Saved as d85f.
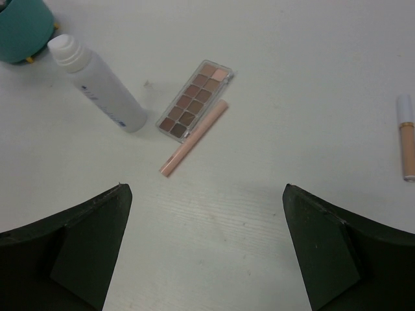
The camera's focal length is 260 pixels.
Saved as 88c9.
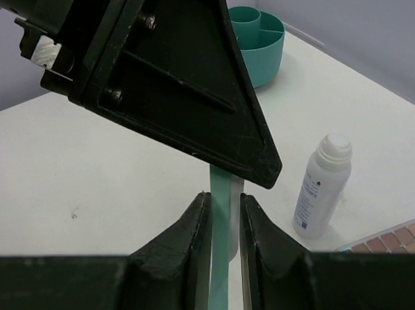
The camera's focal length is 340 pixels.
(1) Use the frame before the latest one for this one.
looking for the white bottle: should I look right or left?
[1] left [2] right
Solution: 1
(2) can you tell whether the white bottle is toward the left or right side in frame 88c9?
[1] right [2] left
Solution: 1
